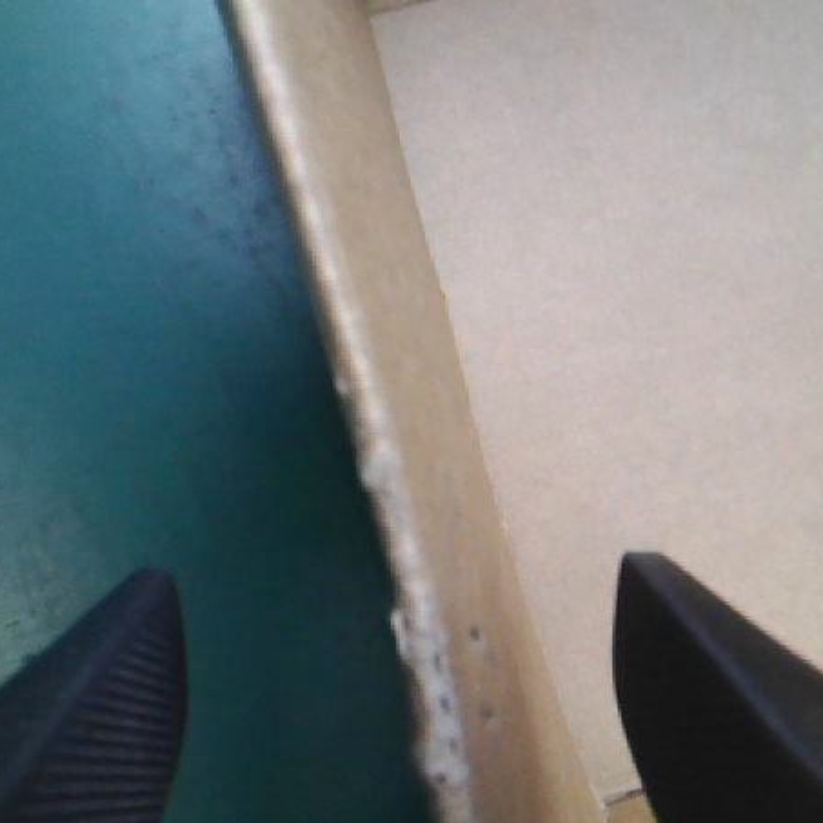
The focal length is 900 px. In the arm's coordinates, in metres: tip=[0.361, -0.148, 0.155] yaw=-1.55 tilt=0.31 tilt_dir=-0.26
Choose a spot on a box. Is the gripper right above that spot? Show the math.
Box: pixel (644, 253)
Going straight down, the gripper lands at: (364, 514)
Offset right in the image ≈ 0.061 m
Offset up in the image ≈ 0.055 m
Image right, in the arm's axes = (cos(yaw), sin(yaw)) = (cos(-1.55), sin(-1.55)) = (0.021, -1.000)
Image up, in the arm's axes = (-sin(yaw), cos(yaw)) = (1.000, 0.021)
Move = offset right × image right + offset up × image up = 0.061 × (0.021, -1.000) + 0.055 × (1.000, 0.021) = (0.056, -0.060) m
Goal = tip + move = (0.361, -0.148) + (0.056, -0.060) = (0.417, -0.208) m
Length of the move = √(0.056² + (-0.060)²) = 0.082 m
Lined up (within 0.02 m)? 0.082 ≥ 0.02, so no
